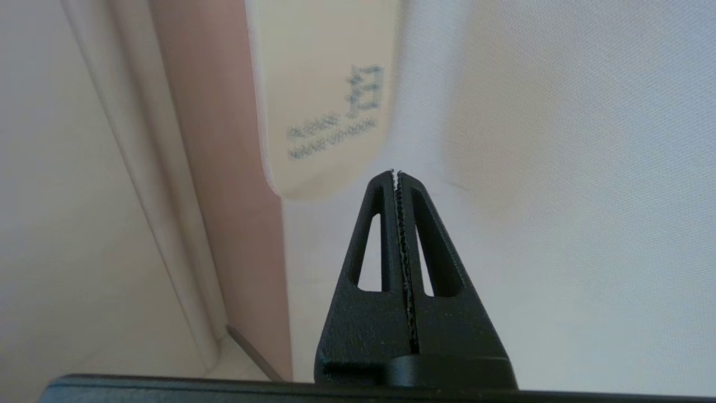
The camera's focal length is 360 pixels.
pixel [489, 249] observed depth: 24.6 cm
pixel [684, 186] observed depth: 15.8 cm
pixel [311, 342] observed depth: 55.0 cm
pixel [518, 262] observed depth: 23.5 cm
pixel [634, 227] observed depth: 17.9 cm
